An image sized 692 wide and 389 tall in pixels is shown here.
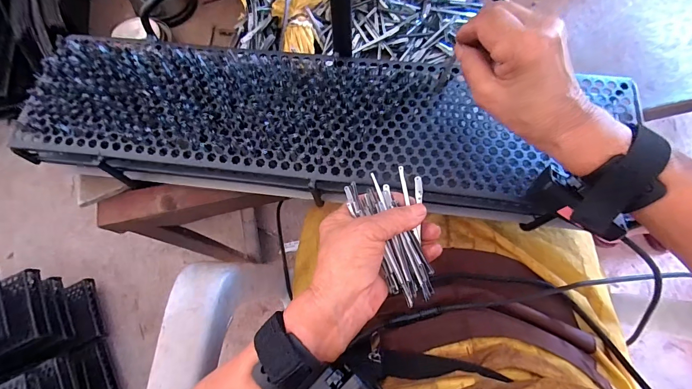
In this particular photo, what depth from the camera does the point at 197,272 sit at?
29.5 centimetres

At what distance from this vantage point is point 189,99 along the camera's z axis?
1.046 feet

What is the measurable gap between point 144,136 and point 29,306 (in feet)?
2.02

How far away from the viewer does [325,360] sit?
22.9cm

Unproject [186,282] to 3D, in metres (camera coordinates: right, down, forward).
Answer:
(-0.135, 0.075, 0.286)

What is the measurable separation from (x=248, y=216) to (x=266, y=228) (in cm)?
5.6

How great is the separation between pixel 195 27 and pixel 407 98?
0.32m

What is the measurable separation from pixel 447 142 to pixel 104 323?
0.93 m

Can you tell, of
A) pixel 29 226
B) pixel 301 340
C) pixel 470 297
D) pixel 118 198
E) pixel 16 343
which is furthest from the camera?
pixel 29 226

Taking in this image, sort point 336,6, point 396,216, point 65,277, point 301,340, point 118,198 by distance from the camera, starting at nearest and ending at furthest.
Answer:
point 301,340, point 396,216, point 336,6, point 118,198, point 65,277

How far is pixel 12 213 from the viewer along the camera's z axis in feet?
3.19

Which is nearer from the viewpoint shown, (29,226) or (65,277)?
(65,277)

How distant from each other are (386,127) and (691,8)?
49.7 centimetres

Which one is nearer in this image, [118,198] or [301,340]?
[301,340]

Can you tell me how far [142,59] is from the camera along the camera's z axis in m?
0.34

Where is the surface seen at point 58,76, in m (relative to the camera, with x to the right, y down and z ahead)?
(-0.284, -0.117, 0.339)

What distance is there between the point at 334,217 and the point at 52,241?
1.09 meters

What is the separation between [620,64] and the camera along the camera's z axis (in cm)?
42.1

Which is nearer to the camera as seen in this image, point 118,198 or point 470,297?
point 470,297

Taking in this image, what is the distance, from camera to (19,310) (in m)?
0.65

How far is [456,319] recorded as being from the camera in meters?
0.31

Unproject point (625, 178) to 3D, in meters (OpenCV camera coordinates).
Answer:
(0.179, -0.010, 0.208)

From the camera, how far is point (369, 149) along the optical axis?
0.31 meters
